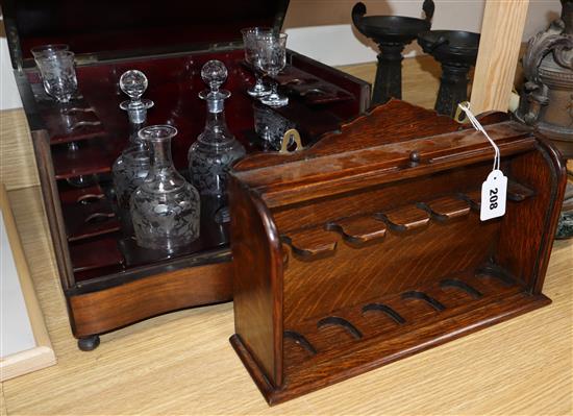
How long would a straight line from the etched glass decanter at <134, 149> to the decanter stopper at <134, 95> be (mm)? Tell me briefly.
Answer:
Roughly 63 mm in a straight line.
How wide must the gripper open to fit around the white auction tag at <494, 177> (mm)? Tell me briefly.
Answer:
Just about 24 mm.
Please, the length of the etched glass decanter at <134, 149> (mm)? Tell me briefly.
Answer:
176 mm end to end.
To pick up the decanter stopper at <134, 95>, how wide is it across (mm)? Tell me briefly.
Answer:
Something like 34 mm.
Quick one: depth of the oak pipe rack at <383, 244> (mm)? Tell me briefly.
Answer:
Estimated at 913 mm.
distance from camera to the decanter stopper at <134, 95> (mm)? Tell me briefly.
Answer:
966 mm from the camera.
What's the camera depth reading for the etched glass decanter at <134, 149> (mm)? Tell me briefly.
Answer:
About 994 mm from the camera.
